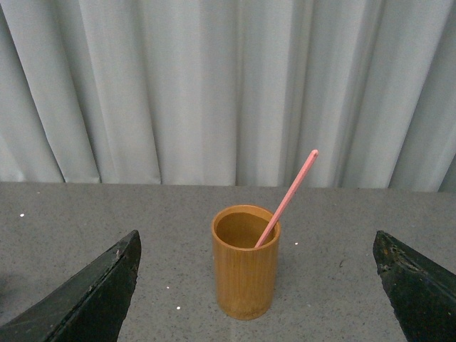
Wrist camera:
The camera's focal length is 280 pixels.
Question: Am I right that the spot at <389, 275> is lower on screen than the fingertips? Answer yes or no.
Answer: Yes.

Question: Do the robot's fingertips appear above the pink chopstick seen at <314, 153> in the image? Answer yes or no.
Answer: No.

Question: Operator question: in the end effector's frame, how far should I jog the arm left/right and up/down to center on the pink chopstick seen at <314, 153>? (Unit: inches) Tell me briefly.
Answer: Move 3.1 in to the right and 2.2 in down.

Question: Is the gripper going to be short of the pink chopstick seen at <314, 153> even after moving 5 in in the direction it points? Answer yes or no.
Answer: yes

